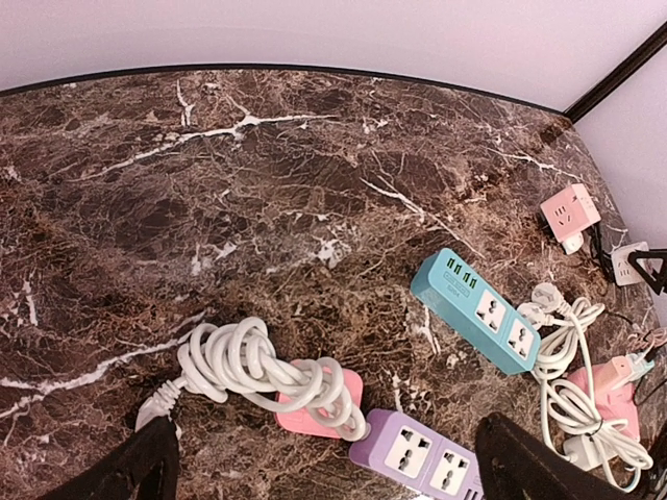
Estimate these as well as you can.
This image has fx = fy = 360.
Input: Give me the fingertip distance to the pink power strip at (299, 422). (in inches) A rough figure will do. Just the number.
Output: 7
